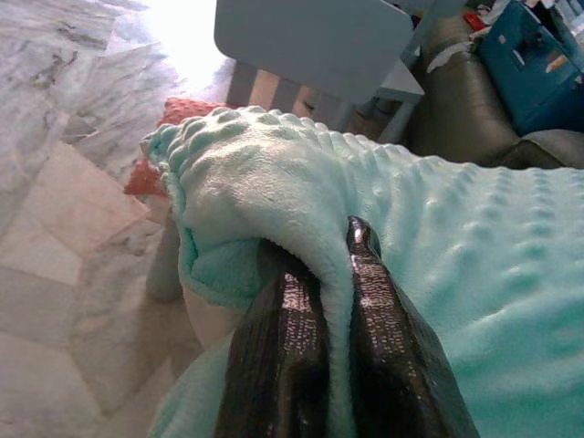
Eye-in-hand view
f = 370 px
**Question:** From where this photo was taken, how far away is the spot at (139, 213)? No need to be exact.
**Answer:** Around 0.92 m.

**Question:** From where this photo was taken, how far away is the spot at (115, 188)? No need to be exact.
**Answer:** Around 0.94 m.

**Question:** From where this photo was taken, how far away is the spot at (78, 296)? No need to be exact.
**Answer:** Around 0.76 m.

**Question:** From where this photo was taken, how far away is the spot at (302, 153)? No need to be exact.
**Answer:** Around 0.10 m.

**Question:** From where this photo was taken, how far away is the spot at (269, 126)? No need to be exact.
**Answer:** Around 0.13 m.

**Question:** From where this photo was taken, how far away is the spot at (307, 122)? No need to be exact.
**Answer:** Around 0.15 m.

